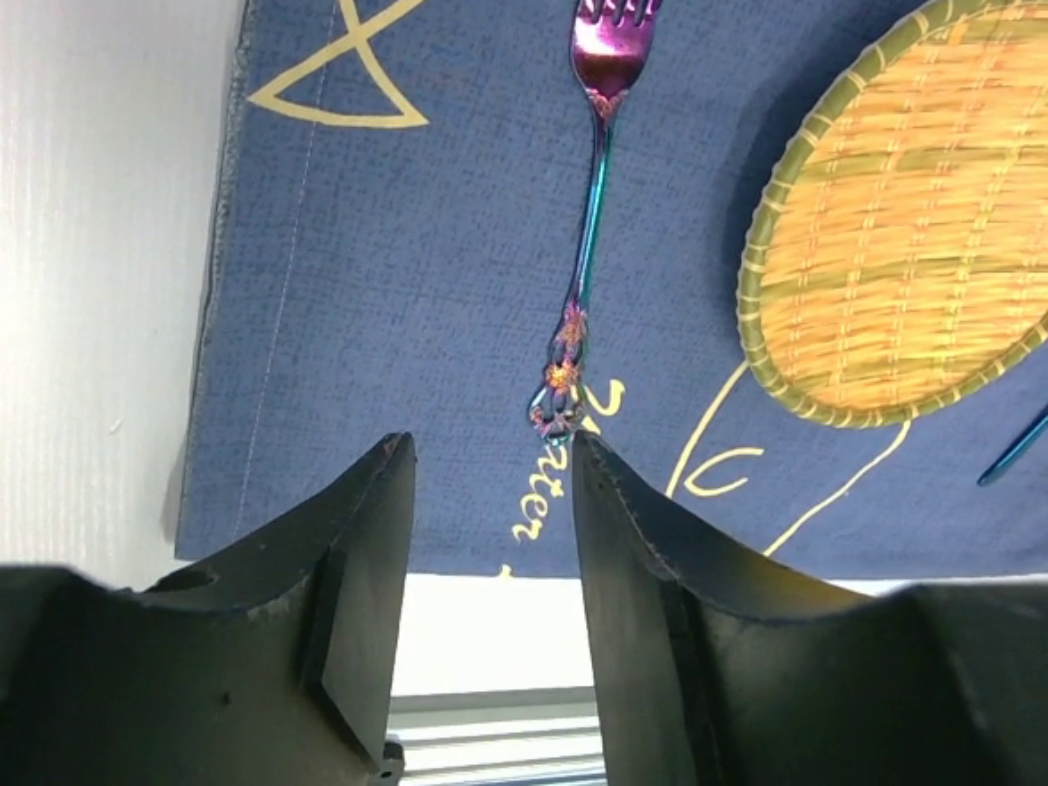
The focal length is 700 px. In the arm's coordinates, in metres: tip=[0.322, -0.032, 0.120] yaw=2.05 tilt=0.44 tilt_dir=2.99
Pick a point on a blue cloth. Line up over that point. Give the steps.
Blue cloth: pixel (393, 264)
Going straight down, the gripper lands at: (414, 276)
Offset right in the picture ≈ -0.006 m
Offset up in the picture ≈ 0.005 m
Picture right, in the arm's axes = (cos(yaw), sin(yaw)) = (cos(2.05), sin(2.05)) = (-0.461, 0.887)
Picture up, in the arm's axes = (-sin(yaw), cos(yaw)) = (-0.887, -0.461)
Move = offset right × picture right + offset up × picture up = -0.006 × (-0.461, 0.887) + 0.005 × (-0.887, -0.461) = (-0.002, -0.008) m
Goal = tip + move = (0.322, -0.032) + (-0.002, -0.008) = (0.320, -0.040) m
Length of the move = √((-0.002)² + (-0.008)²) = 0.008 m
Lined up before the move (within 0.02 m)? 0.008 < 0.02, so yes
